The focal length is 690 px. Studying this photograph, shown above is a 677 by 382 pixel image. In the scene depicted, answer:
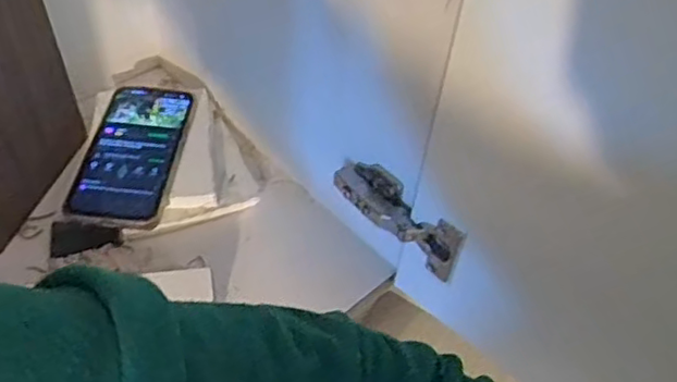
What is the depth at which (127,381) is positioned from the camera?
20.8cm

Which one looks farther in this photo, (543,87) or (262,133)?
(262,133)

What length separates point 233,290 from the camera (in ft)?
1.882

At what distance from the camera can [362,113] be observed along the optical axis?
1.731 feet

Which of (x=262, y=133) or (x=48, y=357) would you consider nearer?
(x=48, y=357)

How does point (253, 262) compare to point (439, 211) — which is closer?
point (439, 211)

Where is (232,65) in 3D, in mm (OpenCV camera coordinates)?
(-99, -117, 642)

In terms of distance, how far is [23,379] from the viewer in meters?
0.189

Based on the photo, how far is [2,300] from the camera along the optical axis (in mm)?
208

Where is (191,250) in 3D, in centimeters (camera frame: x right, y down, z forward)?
(-12.8, 5.2, 59.5)

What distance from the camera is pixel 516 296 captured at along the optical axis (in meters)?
0.494

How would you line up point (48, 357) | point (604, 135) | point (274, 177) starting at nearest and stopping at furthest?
point (48, 357) → point (604, 135) → point (274, 177)

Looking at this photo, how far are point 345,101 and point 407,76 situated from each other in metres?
0.087

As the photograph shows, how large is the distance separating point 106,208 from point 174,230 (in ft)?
0.202

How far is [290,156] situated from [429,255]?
17.7 centimetres

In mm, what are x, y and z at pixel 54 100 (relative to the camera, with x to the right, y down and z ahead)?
(-251, -80, 609)

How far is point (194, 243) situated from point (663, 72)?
414mm

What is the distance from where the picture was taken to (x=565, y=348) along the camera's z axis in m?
0.486

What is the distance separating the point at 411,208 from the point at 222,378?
30.7 centimetres

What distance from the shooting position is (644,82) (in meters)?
0.316

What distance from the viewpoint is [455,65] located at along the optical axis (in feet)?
1.365

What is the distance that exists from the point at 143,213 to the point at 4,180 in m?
0.114

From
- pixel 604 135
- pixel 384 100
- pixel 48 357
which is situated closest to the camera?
pixel 48 357
